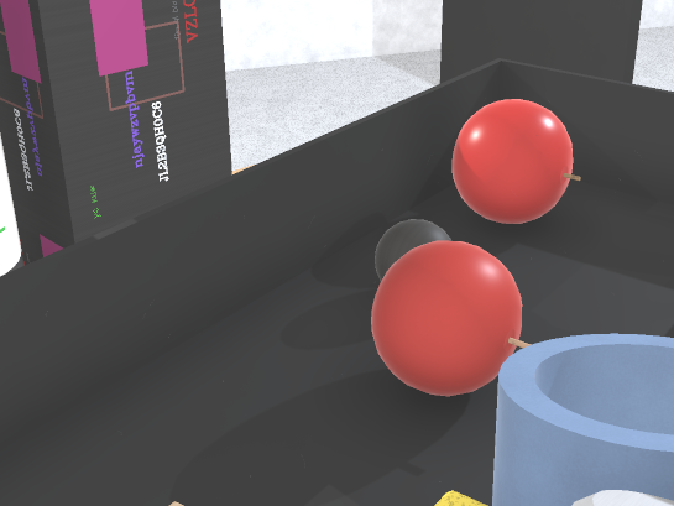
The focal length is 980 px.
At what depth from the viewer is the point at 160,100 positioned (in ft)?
1.672

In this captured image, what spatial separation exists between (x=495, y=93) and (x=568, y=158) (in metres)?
0.115

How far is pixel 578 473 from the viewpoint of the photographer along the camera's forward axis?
0.881 ft

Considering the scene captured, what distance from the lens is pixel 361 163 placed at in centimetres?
56.3

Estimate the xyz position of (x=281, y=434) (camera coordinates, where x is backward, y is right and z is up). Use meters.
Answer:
(-0.416, -0.023, -0.077)

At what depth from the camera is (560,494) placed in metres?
0.274

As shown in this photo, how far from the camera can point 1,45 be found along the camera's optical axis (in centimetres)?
48.7

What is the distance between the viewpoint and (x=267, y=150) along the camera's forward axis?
2.953m

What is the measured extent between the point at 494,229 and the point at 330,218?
0.349 feet

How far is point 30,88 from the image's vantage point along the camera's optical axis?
0.480 m

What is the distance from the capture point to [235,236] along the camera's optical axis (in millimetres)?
493

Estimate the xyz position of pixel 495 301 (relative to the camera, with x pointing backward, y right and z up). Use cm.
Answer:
(-40.5, 6.6, -2.0)

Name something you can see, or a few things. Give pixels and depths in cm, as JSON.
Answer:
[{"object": "box", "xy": [103, 81], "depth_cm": 48.3}]
